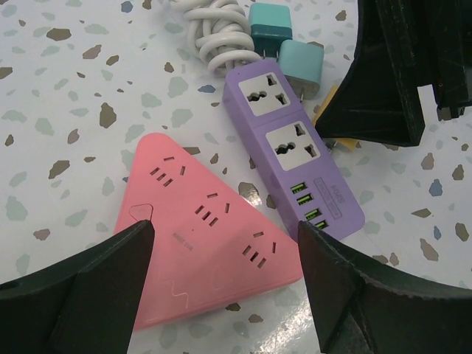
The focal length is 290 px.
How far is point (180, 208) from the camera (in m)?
0.192
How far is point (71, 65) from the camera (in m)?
0.259
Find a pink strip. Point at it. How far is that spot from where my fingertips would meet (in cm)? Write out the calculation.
Where the fingertips would meet: pixel (224, 227), depth: about 14.8 cm
Pink strip: pixel (199, 243), depth: about 18.5 cm
Ahead = object depth - fingertip depth = 18.5 - 14.8 = 3.7 cm
Right of the fingertips: about -1.8 cm
Down from the fingertips: about 1.6 cm
Distance = sqrt(ahead^2 + right^2 + down^2) = sqrt(3.7^2 + (-1.8)^2 + 1.6^2) = 4.4 cm
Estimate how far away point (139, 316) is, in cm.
16.0
